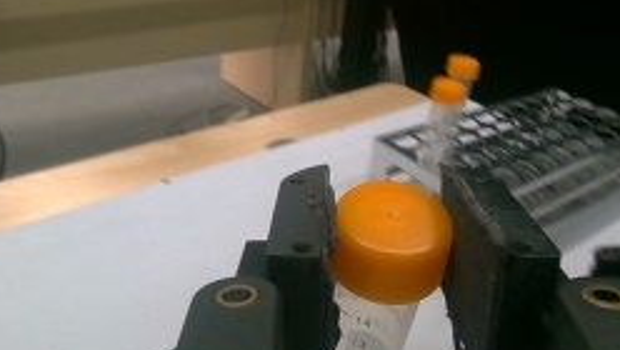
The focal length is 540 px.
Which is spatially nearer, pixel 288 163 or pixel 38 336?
pixel 38 336

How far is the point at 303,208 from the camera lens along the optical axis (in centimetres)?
9.2

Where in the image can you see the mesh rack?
(551, 141)

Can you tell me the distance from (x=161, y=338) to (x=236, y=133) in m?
0.310

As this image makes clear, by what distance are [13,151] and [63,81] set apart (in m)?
0.621

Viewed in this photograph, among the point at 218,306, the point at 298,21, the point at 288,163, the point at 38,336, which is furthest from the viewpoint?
the point at 298,21

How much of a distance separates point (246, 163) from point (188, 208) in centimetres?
8.6

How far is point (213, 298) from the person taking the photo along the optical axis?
71 millimetres

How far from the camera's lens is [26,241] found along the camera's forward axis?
1.244 ft

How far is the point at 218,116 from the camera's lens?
2.156 metres

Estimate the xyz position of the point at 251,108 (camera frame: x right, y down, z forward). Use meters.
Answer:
(-0.233, -0.265, 2.219)

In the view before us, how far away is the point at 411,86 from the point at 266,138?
43.99 inches

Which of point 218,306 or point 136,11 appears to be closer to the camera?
point 218,306

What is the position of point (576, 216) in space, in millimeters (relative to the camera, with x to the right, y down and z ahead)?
(233, 36, 464)

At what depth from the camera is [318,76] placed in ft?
6.454

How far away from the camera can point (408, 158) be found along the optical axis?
37.8 cm

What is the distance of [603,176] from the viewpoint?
43.6cm

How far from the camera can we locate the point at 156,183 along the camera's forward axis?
457 mm
